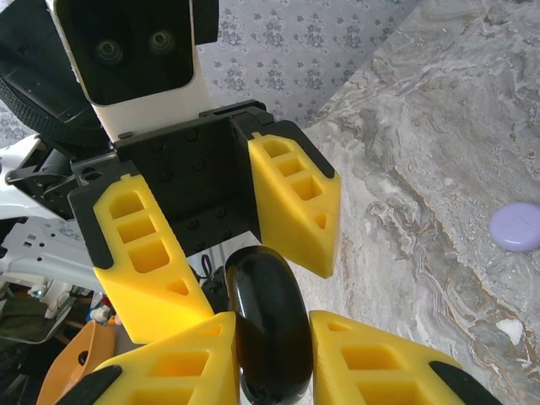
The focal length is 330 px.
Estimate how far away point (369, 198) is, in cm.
48.1
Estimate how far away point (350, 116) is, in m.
0.612
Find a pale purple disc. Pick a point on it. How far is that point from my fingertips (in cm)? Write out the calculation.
Where the fingertips would meet: at (274, 327), depth ~ 9.3 cm
Pale purple disc: at (517, 226), depth ~ 30.8 cm
Ahead = object depth - fingertip depth = 30.8 - 9.3 = 21.5 cm
Right of the fingertips ~ 23.2 cm
Down from the fingertips ~ -1.3 cm
Total distance = sqrt(ahead**2 + right**2 + down**2) = sqrt(21.5**2 + 23.2**2 + (-1.3)**2) = 31.7 cm
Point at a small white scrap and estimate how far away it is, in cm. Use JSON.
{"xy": [509, 329], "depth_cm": 29.0}
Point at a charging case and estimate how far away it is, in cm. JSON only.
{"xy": [270, 329], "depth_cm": 8.2}
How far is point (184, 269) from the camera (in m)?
0.100
